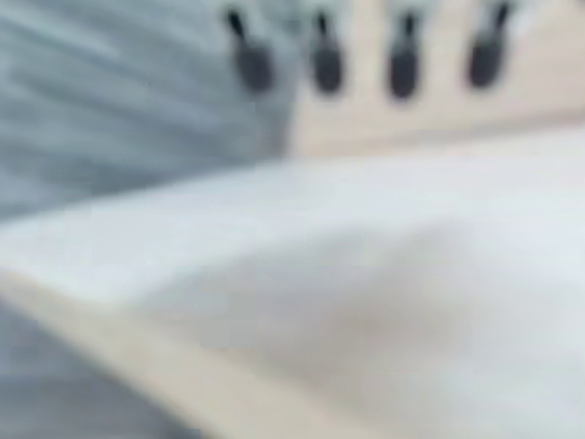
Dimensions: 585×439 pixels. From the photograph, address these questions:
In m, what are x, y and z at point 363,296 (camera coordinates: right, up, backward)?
(0.013, -0.014, -0.097)

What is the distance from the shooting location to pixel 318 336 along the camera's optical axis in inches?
3.42

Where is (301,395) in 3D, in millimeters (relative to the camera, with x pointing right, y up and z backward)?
(1, -24, -72)

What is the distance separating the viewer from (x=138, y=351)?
104mm

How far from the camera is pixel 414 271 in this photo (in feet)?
0.33

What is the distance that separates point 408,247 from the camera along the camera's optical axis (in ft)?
0.38

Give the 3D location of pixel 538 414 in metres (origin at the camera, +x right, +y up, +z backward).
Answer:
(0.027, -0.022, -0.055)

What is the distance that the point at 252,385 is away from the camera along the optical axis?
0.08m

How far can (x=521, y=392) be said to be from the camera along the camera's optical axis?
0.06m

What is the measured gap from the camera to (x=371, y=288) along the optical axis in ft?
0.33

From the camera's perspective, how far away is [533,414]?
55 millimetres

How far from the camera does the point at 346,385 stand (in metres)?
0.07
